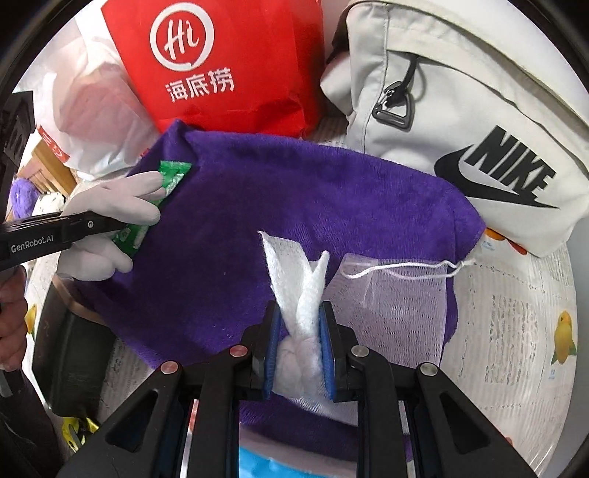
Operator: From where the camera is, is the surface at (138,355) the more distant one compared to the surface at (166,182)? Answer yes or no.
Robot: No.
Operator: Tell me the distance between the camera and the surface at (364,261).
Robot: It's roughly 15.0 centimeters from the lens.
Operator: What distance separates the surface at (327,152) from the camera?
Robot: About 18.3 centimeters.
Operator: Answer this for the image: the surface at (333,291) closer to the camera than the surface at (202,86)? Answer yes or no.
Robot: Yes.
Operator: please estimate depth for the surface at (418,135)
Robot: 14.1 centimeters or so.
